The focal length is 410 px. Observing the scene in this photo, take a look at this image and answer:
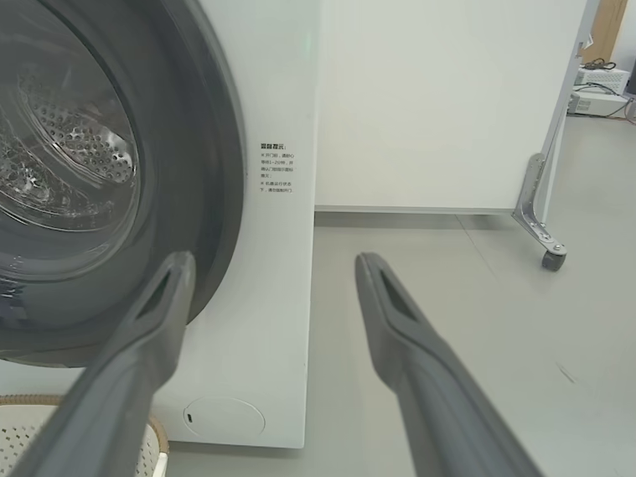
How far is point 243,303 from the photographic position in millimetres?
429

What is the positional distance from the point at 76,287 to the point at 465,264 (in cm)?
91.5

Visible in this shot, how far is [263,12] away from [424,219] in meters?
1.04

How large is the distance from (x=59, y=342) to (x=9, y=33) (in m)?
0.29

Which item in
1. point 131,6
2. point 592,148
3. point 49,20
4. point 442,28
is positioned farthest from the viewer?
point 592,148

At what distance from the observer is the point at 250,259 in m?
0.40

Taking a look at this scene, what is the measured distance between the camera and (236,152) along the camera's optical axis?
1.008 ft

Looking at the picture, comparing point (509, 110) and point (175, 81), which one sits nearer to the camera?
point (175, 81)

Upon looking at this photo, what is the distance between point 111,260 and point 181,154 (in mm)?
154

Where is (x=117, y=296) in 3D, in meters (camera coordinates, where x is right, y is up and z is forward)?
(-0.198, -0.056, 0.382)

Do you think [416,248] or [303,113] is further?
[416,248]

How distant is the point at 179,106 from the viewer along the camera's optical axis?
29.6 centimetres

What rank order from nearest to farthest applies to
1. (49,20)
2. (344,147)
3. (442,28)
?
(49,20), (442,28), (344,147)

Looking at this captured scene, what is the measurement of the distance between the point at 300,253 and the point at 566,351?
2.202ft

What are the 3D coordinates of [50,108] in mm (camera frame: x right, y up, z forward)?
(-249, 123, 356)

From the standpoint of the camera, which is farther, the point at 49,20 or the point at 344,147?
the point at 344,147

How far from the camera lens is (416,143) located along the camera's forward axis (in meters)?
1.06

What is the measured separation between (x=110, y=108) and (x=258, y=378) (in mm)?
338

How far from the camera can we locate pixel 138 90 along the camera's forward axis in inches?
11.76

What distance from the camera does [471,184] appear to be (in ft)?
3.72

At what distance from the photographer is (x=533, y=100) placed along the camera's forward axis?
103.7 cm

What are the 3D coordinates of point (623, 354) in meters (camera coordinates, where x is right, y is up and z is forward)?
(0.567, -0.217, 0.835)

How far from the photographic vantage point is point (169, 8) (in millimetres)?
260
